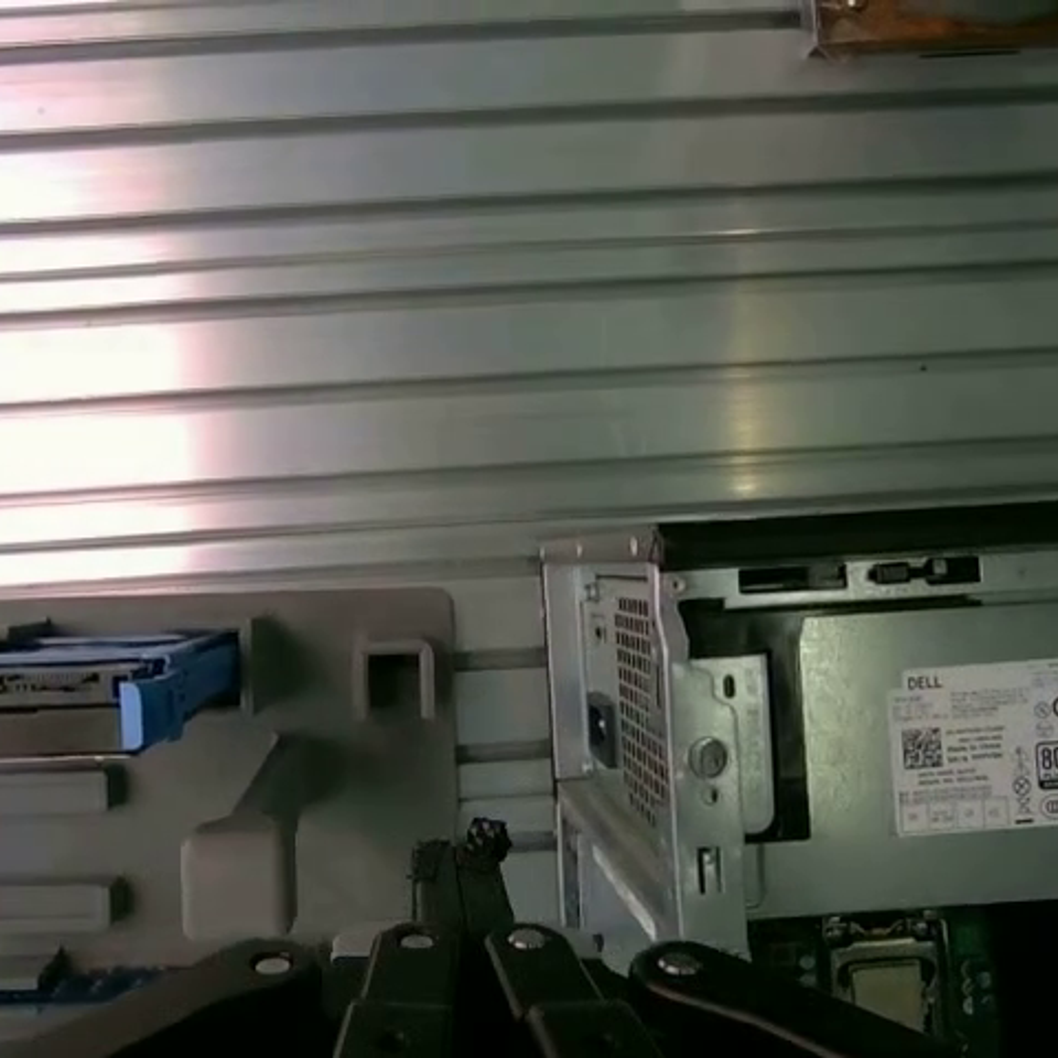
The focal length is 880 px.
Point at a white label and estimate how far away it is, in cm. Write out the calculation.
Location: (999, 743)
Endpoints: (996, 666), (1008, 826)
Apparent span = √((1008 − 996)² + (826 − 666)²) = 160 px
Physical span ≈ 4.1 cm
Distance from the camera = focal length × physical span / apparent span = 880 × 4.1 / 160 = 22.5 cm
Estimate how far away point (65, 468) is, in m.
0.379
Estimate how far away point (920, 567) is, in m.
0.212
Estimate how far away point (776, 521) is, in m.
0.210
